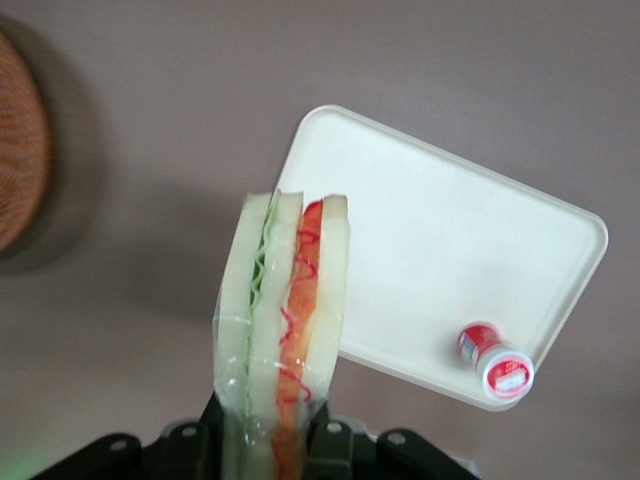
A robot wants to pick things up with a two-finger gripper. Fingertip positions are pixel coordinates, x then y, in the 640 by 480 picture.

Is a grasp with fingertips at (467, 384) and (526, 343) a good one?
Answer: Yes

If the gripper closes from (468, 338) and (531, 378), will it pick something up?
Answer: Yes

